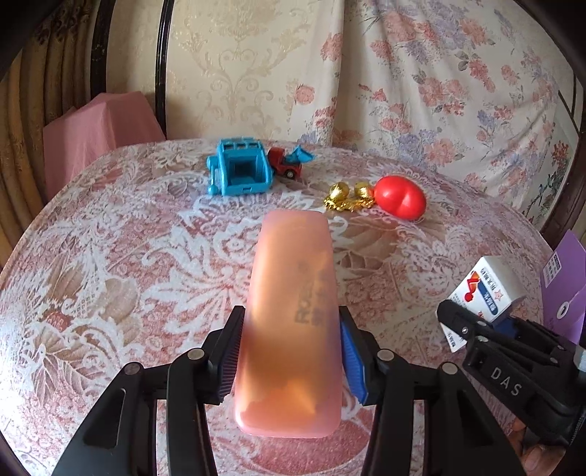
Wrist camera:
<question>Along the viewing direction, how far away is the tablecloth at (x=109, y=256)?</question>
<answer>The camera is 6.3 inches from the tablecloth at (x=109, y=256).</answer>
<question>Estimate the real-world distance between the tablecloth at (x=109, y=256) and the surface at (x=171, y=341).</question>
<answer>Best guess: 4.3 inches.</answer>
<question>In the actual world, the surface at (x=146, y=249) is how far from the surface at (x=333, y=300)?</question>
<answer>Straight line: 6.4 inches.</answer>
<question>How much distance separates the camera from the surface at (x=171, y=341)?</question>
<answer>About 4.8 inches from the camera.</answer>
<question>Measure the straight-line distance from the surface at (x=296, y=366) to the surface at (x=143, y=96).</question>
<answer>Just about 32.6 inches.</answer>
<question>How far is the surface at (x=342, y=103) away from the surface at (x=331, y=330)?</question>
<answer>25.3 inches</answer>
